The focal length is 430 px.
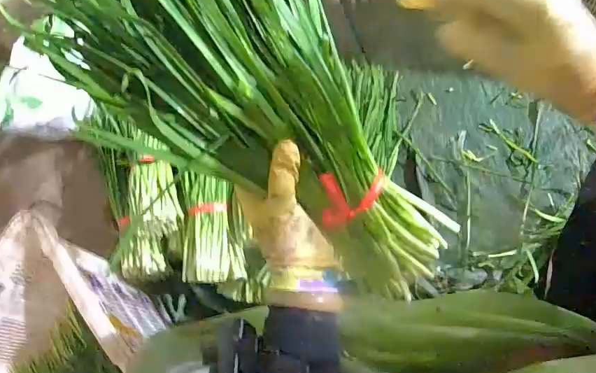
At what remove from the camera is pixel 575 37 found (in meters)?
0.201

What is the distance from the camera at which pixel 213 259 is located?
699 millimetres

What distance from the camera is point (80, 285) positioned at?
52.6 cm

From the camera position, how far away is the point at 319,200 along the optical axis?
379mm

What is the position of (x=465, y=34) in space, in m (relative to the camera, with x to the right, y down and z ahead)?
(0.104, -0.095, 0.243)

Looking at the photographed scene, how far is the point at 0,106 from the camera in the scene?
894mm

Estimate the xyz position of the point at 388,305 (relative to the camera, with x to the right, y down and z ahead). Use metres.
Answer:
(0.114, 0.157, 0.538)

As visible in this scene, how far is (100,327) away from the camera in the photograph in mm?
491

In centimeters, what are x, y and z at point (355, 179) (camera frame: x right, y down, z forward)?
(5.1, -0.6, 37.7)

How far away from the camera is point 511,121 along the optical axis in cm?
79.6

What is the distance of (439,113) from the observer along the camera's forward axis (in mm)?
841

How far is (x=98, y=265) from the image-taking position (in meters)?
0.678
